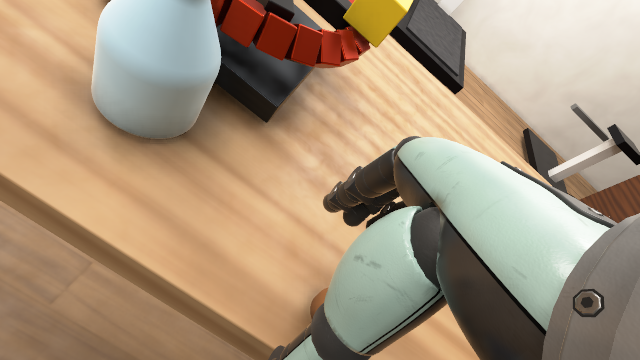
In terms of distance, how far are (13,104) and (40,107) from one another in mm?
16

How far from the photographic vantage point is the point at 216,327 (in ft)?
0.911

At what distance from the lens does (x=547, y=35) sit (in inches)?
132.04

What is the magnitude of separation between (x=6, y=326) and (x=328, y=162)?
85.9cm

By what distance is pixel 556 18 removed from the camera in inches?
127.69

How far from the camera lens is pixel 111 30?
228 mm

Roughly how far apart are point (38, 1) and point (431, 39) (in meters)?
2.731

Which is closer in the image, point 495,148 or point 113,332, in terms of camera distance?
point 495,148

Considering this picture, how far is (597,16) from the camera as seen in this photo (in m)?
3.132

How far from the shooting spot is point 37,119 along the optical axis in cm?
25.4

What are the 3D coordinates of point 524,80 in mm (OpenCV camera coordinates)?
(2274, -1106, 3684)

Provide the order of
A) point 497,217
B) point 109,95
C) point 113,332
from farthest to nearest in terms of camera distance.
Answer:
point 113,332
point 109,95
point 497,217

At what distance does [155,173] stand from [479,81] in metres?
4.136

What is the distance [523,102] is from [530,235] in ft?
14.818

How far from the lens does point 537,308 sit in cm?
5.4

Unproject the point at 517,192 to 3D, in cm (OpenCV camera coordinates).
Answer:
(4.4, 0.3, 7.4)

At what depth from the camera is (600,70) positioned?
339.4 cm

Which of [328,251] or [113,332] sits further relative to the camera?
[113,332]

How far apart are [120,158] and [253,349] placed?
0.195 m

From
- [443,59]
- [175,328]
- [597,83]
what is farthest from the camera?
[597,83]

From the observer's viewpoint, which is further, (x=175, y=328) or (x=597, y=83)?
(x=597, y=83)

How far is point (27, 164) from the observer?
0.236 metres

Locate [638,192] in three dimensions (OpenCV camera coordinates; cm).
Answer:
(233.5, 9.2, 242.8)
